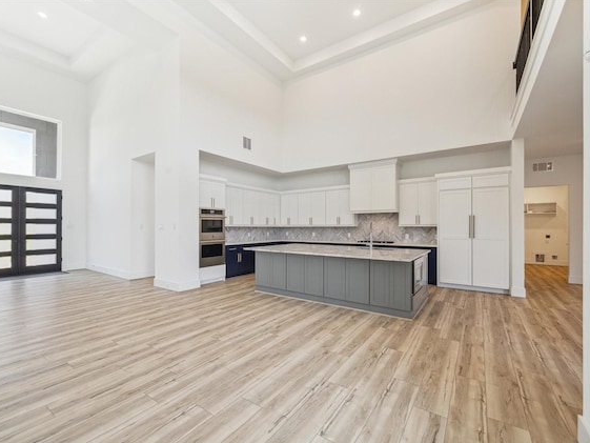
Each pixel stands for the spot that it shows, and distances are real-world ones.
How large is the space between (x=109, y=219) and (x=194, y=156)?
3660 millimetres

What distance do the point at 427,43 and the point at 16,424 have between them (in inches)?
333

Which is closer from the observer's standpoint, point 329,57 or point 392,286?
point 392,286

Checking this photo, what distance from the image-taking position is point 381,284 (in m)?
4.00

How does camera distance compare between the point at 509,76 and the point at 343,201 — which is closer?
the point at 509,76

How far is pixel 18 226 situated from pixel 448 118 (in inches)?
435

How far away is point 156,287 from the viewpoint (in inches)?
223

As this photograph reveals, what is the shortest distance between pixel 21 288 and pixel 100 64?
6.23 metres

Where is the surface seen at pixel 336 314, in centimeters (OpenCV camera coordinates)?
(61, 138, 403)

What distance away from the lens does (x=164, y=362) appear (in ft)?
8.38

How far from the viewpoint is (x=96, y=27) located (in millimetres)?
6448

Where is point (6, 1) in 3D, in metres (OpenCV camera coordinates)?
(-6.11, -4.66, 5.54)

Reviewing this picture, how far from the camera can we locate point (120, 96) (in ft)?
23.3

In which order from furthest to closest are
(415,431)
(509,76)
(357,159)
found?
(357,159) > (509,76) > (415,431)

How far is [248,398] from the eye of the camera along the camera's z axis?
2023 mm

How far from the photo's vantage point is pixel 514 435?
170 cm

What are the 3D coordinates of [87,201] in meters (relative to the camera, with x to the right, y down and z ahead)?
(-6.49, -0.63, 8.25)

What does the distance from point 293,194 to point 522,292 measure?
5863 mm

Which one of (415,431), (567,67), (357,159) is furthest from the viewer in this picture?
(357,159)

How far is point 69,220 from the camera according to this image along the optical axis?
7917 millimetres

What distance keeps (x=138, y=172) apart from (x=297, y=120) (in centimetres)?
465

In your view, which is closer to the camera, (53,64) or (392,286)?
(392,286)

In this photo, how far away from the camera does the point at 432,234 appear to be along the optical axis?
6.59m
